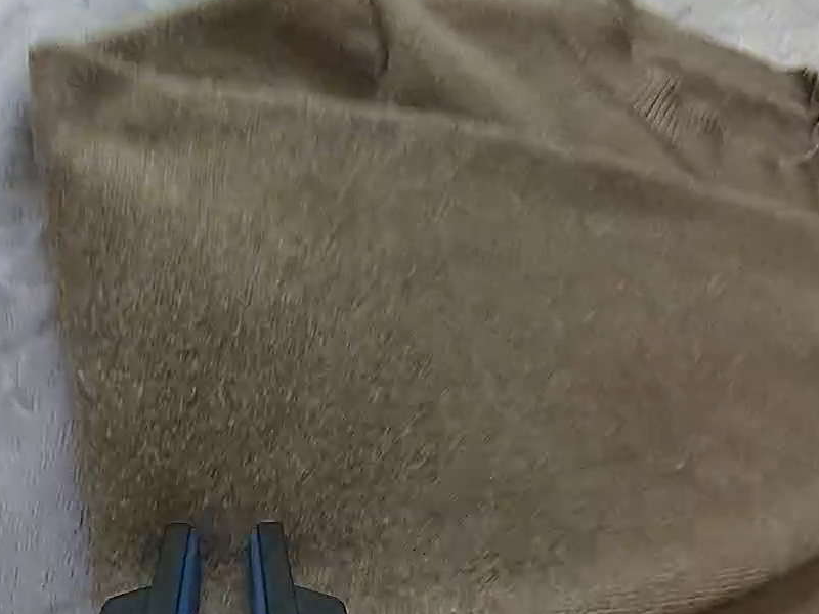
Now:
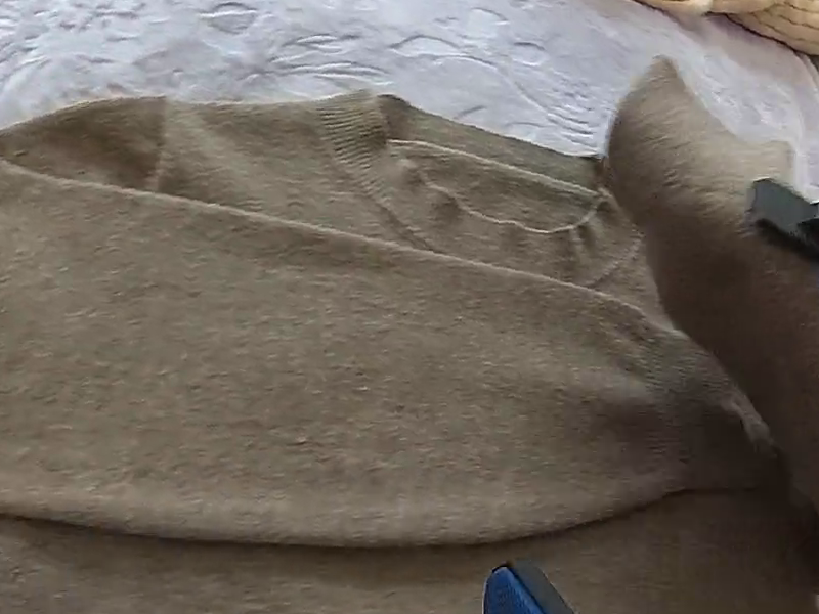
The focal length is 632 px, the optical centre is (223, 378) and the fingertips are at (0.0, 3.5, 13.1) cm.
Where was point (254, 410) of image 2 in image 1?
[625, 433]
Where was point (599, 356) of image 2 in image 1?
out of view
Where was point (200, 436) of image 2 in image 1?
[574, 488]
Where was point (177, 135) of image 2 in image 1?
[406, 29]
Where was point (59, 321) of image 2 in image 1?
[333, 333]
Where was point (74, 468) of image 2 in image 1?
[418, 583]
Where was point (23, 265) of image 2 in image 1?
[240, 240]
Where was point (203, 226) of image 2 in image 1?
[490, 160]
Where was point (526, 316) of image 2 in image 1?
[809, 265]
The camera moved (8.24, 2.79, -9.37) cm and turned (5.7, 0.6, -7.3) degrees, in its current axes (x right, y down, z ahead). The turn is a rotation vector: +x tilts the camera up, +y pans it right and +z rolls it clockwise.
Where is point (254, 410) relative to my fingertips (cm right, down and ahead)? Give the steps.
In image 1: (625, 433)
Lens distortion: too large to triangulate
Estimated depth ≈ 22.3 cm
Right of the camera = (x − centre x) × depth / focal length = (254 − 223) × 22.3 / 632 = 1.1 cm
Down from the camera = (y − centre y) × depth / focal length = (410 − 378) × 22.3 / 632 = 1.1 cm
Offset = (right, down, depth) − fingertips = (1.1, 1.1, 22.3) − (0.0, 3.5, 13.1) = (1.1, -2.4, 9.2) cm
Would the fingertips close on that exact spot? no
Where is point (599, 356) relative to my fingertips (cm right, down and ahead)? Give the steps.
In image 1: out of view, so can't triangulate
Estimated depth ≈ 24.8 cm
Right of the camera ≈ 16.9 cm
Down from the camera ≈ -1.0 cm
Offset = (right, down, depth) − fingertips = (16.9, -1.0, 24.8) − (0.0, 3.5, 13.1) = (16.9, -4.5, 11.7) cm
Would the fingertips close on that exact spot? no
